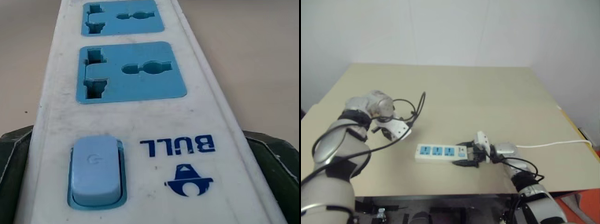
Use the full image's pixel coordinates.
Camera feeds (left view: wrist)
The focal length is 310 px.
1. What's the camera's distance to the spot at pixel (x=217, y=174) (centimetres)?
7.1 centimetres.
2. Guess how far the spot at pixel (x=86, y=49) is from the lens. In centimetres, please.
10.9 centimetres.
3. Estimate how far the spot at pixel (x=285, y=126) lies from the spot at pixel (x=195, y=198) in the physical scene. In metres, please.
0.082 metres.
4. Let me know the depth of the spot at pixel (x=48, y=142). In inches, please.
2.9 inches.
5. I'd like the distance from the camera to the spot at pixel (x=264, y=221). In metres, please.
0.065 metres.
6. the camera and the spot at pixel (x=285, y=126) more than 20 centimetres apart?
No.
